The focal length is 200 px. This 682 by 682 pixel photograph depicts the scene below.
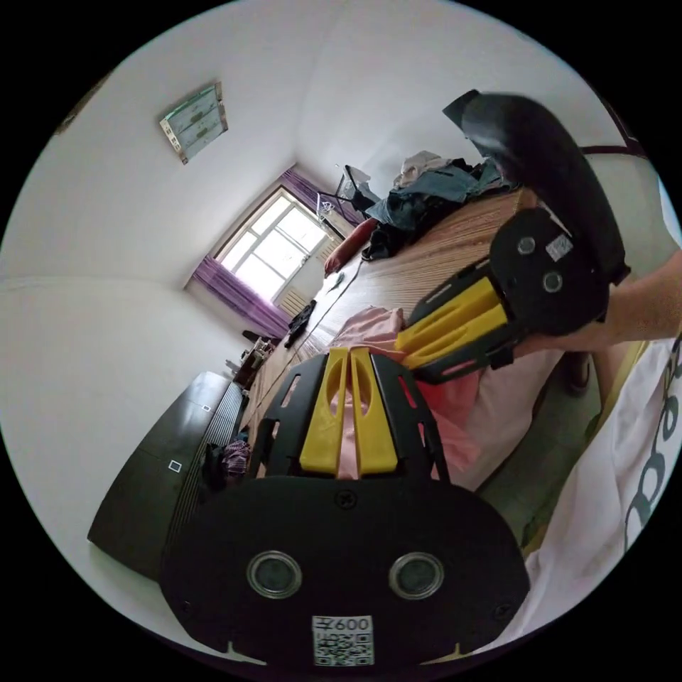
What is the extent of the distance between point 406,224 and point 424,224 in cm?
10.5

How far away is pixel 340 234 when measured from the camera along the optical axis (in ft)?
14.06

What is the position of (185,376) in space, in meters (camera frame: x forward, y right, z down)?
(2.173, -2.144, 0.375)

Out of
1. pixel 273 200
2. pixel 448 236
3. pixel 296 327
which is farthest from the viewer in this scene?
pixel 273 200

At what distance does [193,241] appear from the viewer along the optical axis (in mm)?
3440

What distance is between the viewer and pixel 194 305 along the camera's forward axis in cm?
426.8

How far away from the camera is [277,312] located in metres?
5.19

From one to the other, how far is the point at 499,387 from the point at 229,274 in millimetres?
5983

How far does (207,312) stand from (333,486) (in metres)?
5.91

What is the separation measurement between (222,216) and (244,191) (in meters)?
0.82

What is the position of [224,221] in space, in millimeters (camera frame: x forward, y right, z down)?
(3991, -3080, -3260)

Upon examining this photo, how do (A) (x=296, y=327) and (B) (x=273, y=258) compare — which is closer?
(A) (x=296, y=327)

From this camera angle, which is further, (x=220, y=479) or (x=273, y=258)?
(x=273, y=258)

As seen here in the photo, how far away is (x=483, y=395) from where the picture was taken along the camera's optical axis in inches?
13.46

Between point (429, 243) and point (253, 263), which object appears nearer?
point (429, 243)

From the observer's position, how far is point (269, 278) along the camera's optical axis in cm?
523.3

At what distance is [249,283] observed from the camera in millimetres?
5113

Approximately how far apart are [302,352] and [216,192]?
13.617ft

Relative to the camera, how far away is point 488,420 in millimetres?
328

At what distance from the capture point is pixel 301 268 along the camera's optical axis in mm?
5376

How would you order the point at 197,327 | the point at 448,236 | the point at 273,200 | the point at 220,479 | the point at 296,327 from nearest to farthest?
the point at 448,236, the point at 220,479, the point at 296,327, the point at 197,327, the point at 273,200

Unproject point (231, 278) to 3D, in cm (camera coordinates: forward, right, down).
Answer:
(475.9, -309.2, -189.7)

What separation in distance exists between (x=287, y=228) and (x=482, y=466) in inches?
250.09
